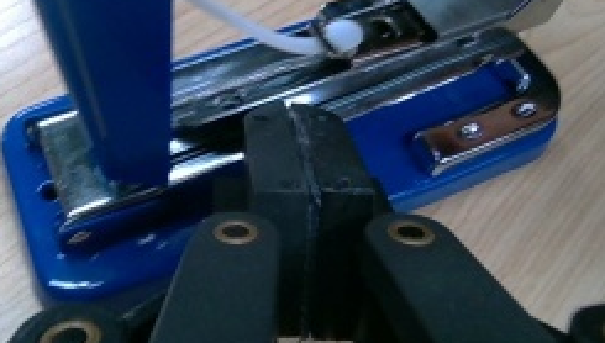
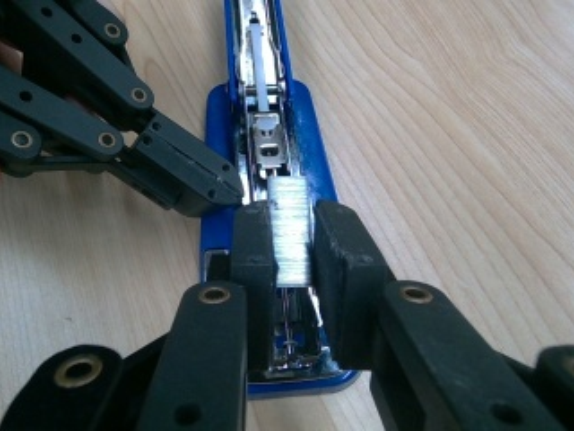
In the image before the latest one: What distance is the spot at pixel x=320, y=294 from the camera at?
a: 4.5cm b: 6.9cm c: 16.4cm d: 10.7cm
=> b
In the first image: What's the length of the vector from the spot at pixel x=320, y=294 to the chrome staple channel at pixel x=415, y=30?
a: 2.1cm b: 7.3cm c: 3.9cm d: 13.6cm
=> b
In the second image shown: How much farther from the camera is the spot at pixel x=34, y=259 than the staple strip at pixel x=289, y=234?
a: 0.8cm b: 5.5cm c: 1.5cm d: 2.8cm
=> b
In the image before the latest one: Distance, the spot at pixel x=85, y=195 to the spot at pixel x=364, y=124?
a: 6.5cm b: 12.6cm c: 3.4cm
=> a
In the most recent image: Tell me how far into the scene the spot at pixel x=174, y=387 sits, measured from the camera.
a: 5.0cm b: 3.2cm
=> a
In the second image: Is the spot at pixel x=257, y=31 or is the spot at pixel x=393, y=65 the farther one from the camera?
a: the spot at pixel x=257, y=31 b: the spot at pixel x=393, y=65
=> b
